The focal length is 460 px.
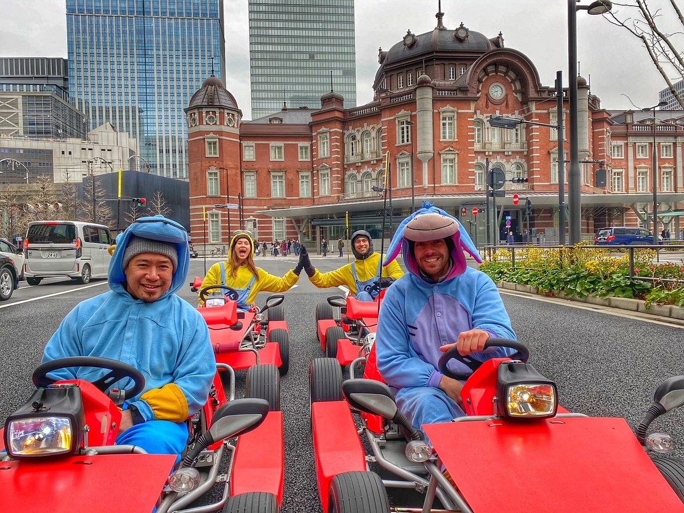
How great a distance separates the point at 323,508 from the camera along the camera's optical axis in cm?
208

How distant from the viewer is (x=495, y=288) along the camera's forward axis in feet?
8.80

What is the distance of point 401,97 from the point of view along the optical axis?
129ft

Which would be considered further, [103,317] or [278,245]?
[278,245]

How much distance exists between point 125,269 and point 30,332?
20.2ft

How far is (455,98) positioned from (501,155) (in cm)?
629

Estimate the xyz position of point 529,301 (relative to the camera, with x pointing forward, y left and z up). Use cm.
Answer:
(1000, -406, -97)

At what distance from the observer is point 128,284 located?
7.81ft

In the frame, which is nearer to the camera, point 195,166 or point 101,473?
point 101,473

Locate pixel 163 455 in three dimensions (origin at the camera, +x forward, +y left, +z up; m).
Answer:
(1.58, 0.61, -0.68)

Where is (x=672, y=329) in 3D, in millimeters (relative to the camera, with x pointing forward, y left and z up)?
(6410, -4572, -1014)

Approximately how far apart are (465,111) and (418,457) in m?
39.8

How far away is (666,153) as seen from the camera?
49125mm

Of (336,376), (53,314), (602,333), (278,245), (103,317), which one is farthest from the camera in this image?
(278,245)

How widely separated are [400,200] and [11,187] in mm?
43132

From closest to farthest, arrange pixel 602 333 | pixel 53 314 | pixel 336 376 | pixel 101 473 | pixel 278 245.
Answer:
1. pixel 101 473
2. pixel 336 376
3. pixel 602 333
4. pixel 53 314
5. pixel 278 245

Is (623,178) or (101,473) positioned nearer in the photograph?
(101,473)

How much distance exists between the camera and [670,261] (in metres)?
8.70

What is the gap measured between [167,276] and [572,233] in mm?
10772

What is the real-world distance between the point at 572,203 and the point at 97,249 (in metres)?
15.0

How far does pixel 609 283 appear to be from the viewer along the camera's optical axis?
913cm

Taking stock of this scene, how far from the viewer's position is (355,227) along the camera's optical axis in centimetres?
3944

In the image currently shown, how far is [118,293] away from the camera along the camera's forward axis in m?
2.40
